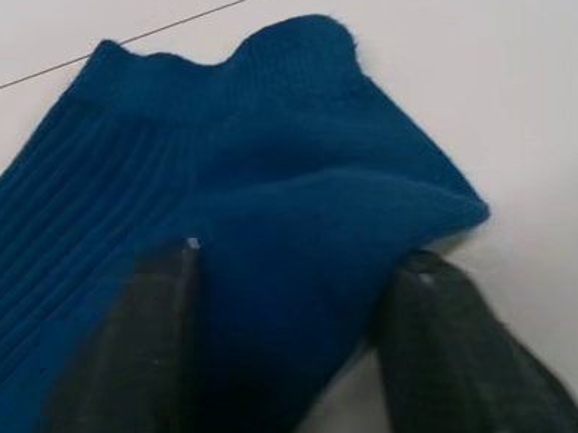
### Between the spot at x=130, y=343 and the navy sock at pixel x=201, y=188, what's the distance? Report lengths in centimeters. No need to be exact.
5

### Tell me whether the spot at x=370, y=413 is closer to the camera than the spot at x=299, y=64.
yes

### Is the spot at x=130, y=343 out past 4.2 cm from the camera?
yes

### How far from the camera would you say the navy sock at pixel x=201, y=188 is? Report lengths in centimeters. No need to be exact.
11

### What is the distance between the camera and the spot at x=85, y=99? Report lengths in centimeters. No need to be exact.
13

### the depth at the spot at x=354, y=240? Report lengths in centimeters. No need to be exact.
9

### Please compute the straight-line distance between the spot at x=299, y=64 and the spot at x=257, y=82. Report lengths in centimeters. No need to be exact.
1

